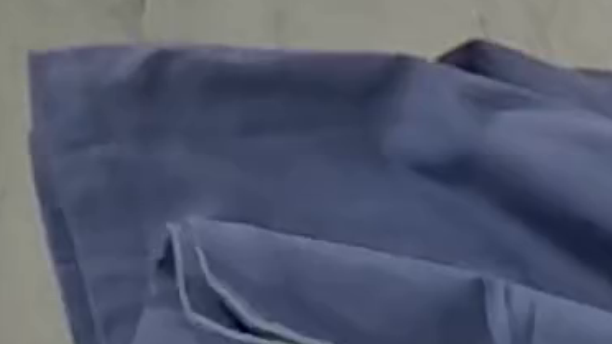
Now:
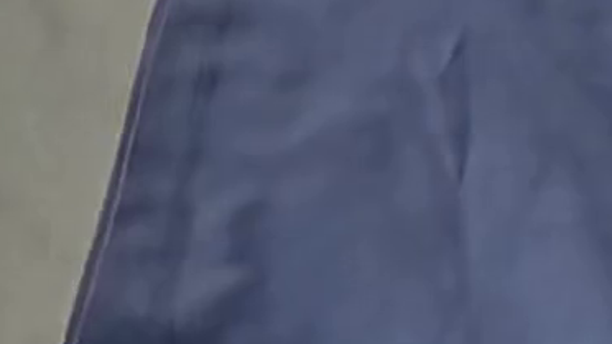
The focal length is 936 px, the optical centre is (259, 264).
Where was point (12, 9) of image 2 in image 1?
out of view
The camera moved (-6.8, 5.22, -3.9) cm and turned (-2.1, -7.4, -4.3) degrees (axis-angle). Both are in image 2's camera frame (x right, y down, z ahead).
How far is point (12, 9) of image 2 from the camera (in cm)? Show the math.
In image 1: out of view, so can't triangulate
Depth by eye ≈ 29.5 cm
